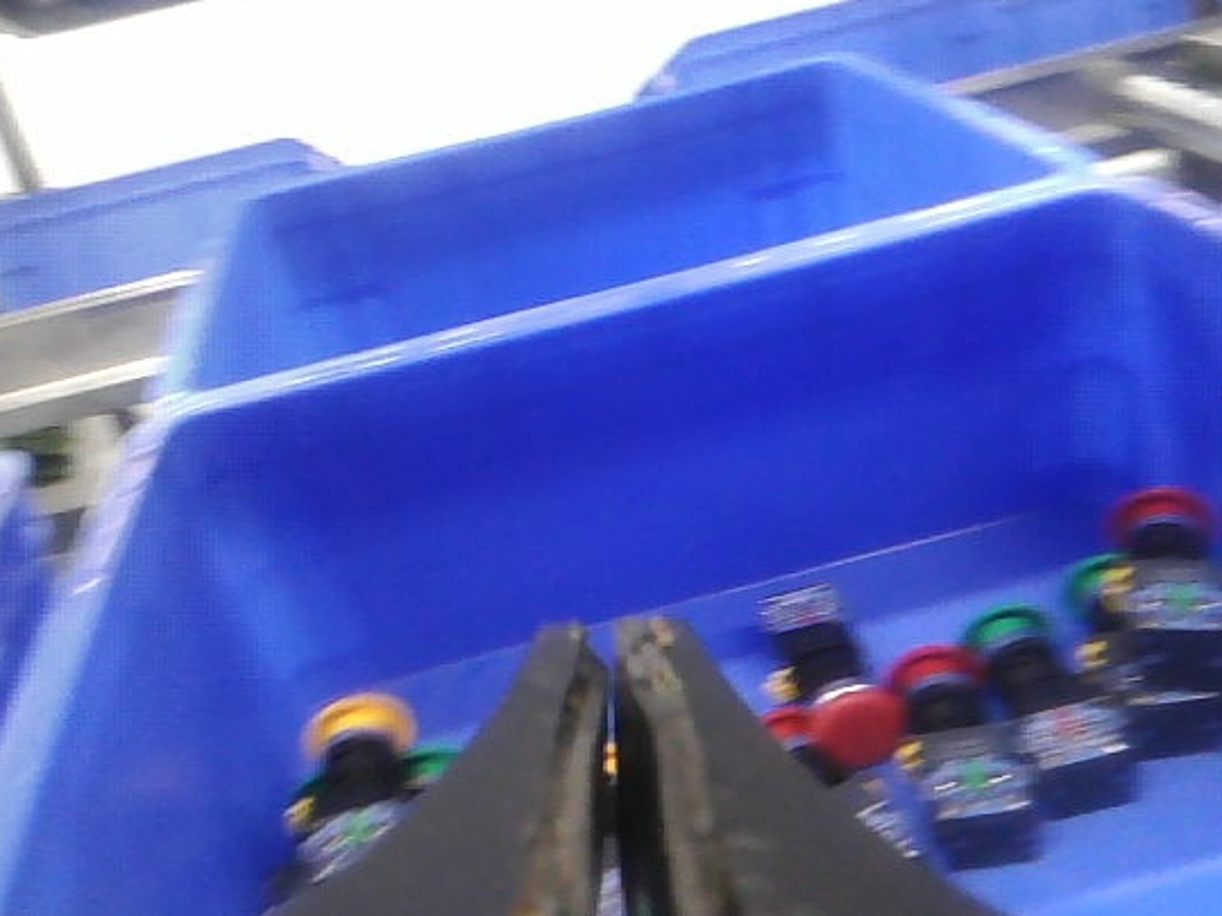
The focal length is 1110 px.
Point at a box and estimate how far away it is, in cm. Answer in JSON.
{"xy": [590, 207], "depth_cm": 76.3}
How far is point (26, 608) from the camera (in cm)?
41.3
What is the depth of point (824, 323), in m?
0.472
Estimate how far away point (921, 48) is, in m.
1.466
